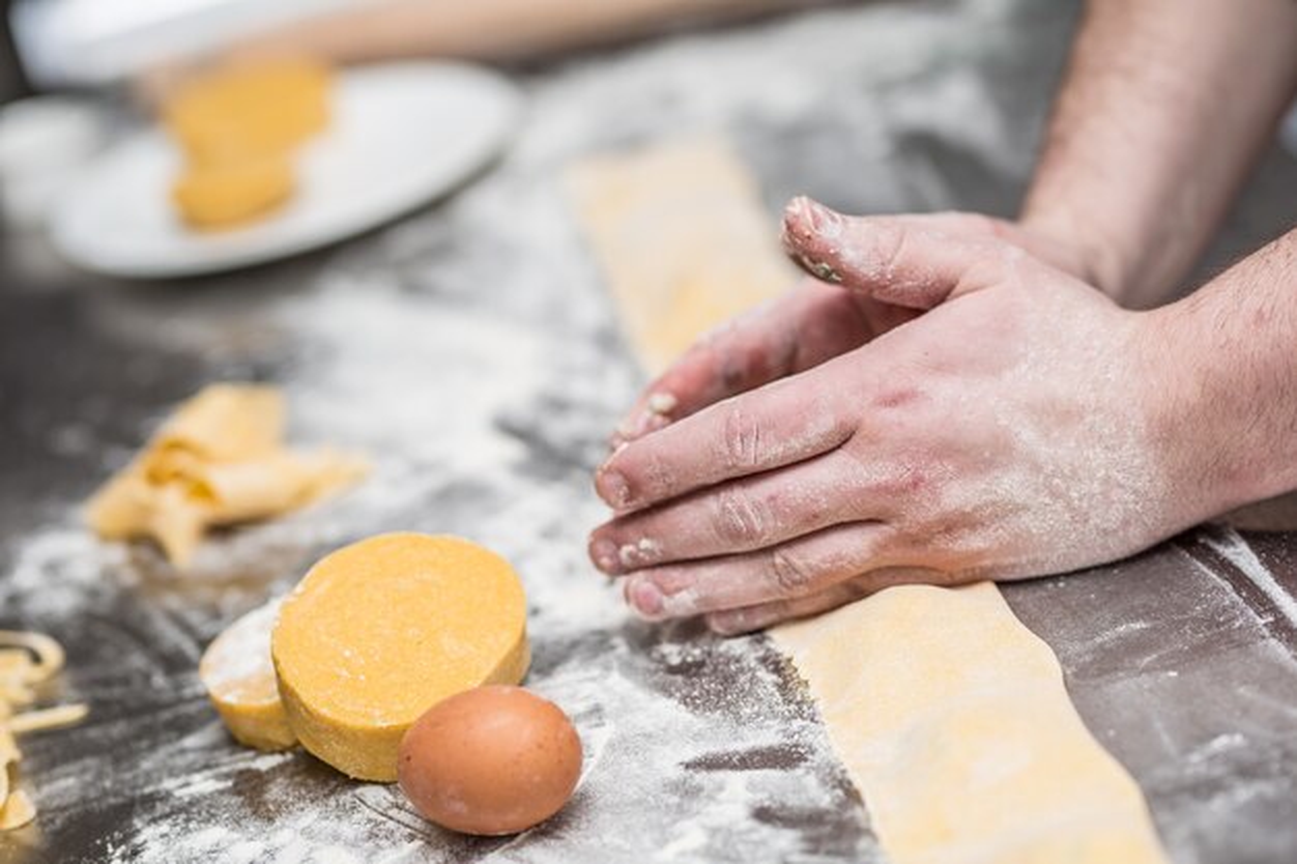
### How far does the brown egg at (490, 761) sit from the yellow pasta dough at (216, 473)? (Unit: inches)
9.9 inches

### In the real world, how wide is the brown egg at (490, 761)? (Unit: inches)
1.7 inches

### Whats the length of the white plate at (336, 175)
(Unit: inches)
9.7 inches

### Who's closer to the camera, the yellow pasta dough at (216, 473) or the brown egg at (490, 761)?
The brown egg

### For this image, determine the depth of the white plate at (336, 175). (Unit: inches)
43.8 inches

